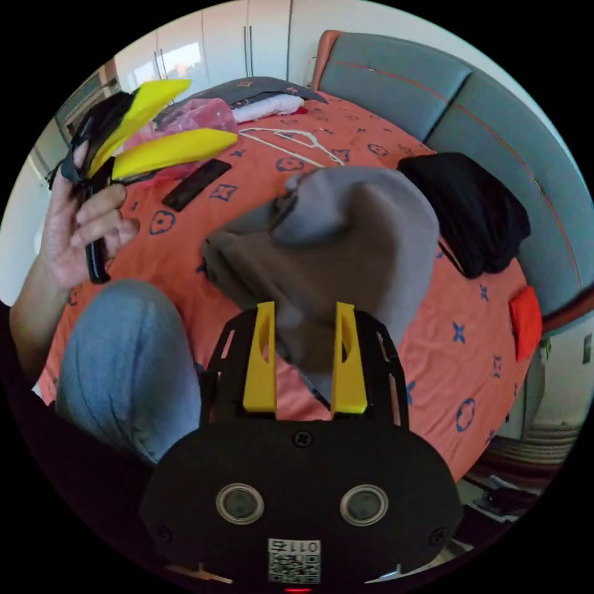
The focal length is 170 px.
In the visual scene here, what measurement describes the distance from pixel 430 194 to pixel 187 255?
51.9cm

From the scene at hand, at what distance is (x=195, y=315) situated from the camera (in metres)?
0.231

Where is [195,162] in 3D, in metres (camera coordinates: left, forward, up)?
(0.254, 0.318, 0.358)

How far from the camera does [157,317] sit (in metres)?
0.156

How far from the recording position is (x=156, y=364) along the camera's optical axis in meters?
0.136

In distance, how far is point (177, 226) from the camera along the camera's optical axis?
0.907ft

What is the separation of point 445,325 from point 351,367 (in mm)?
296

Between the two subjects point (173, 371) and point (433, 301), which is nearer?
point (173, 371)

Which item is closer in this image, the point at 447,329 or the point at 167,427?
the point at 167,427

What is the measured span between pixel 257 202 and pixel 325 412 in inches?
14.17

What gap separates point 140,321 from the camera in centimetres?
13.3

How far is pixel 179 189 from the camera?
0.304m

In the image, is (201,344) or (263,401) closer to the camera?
(263,401)

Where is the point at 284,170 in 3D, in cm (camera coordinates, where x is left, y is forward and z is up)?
(2.2, 32.0, 28.9)

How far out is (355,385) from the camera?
0.065 m

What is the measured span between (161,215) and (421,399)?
1.951ft

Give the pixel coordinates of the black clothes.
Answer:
[477, 210]

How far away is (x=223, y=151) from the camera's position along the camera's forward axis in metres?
0.353
